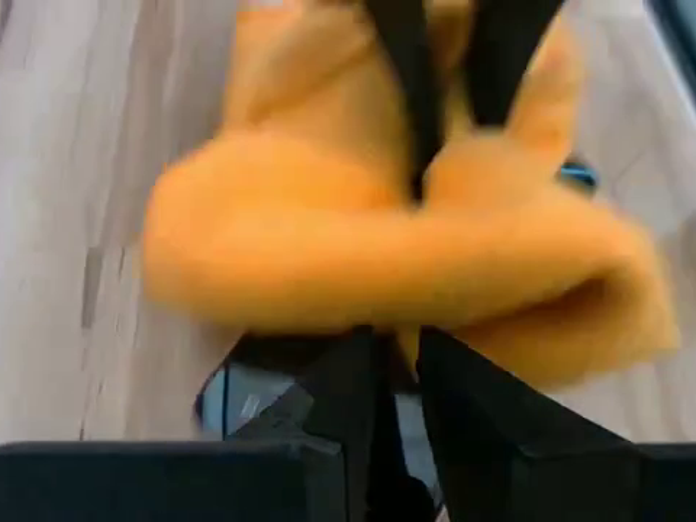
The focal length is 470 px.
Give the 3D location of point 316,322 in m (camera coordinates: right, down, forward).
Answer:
(-0.008, 0.016, 0.122)

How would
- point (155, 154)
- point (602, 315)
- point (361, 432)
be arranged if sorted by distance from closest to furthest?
point (361, 432) → point (602, 315) → point (155, 154)

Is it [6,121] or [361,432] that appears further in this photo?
[6,121]

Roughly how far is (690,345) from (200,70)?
0.216 m

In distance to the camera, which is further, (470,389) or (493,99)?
(493,99)

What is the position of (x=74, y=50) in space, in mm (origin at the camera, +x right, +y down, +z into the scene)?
(-113, -87, 195)

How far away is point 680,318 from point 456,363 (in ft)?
0.429

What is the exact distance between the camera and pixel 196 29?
0.206 m

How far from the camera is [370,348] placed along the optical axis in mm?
91

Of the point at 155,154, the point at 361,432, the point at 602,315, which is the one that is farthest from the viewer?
the point at 155,154

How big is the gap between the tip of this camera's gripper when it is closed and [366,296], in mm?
16

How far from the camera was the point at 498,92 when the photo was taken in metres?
0.134

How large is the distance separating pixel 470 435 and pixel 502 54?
0.107 m

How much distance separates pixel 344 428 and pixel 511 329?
7.6 cm

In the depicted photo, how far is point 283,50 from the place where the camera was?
5.56 inches

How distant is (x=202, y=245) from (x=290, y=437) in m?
0.075

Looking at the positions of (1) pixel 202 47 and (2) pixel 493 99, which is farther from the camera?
(1) pixel 202 47

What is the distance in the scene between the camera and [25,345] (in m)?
0.144

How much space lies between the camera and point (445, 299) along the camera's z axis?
115 mm

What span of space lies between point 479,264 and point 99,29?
0.192m

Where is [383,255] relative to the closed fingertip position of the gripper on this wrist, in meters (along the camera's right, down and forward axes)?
(-0.003, -0.021, 0.007)

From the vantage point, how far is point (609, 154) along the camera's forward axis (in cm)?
19.6

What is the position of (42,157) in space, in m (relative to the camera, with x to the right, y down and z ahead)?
(-0.112, -0.038, 0.173)

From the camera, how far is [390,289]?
4.55 inches

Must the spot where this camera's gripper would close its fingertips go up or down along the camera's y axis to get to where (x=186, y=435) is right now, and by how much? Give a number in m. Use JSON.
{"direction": "down", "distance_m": 0.031}

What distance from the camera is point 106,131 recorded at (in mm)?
180

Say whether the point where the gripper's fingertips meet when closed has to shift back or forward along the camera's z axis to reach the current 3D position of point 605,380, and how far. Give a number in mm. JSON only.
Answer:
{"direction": "forward", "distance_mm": 45}
